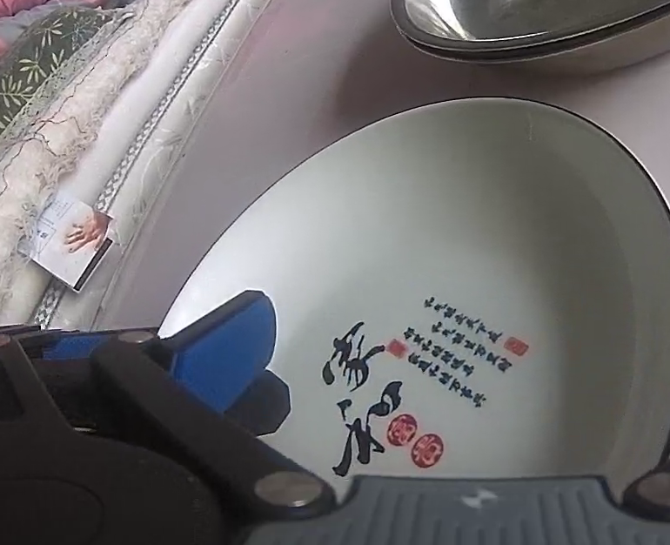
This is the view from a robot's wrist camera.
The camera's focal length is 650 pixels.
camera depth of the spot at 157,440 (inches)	3
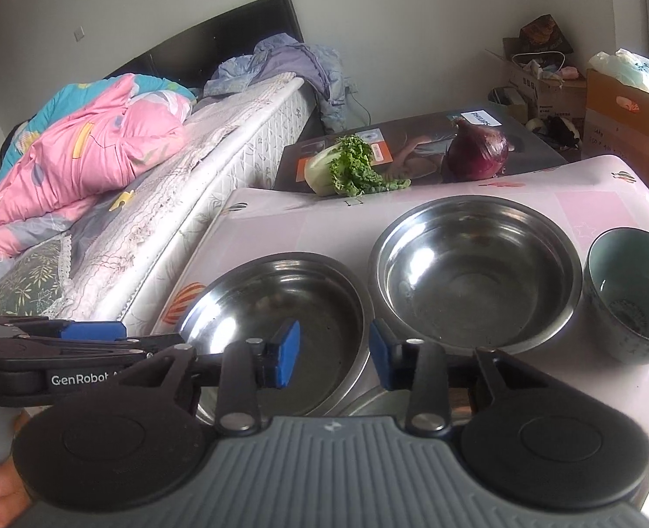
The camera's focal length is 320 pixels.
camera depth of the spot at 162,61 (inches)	57
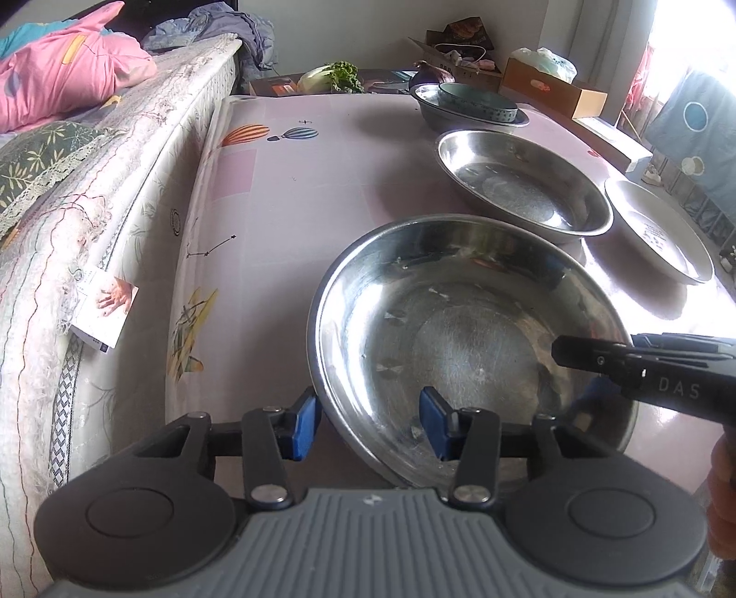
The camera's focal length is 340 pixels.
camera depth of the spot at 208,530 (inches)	2
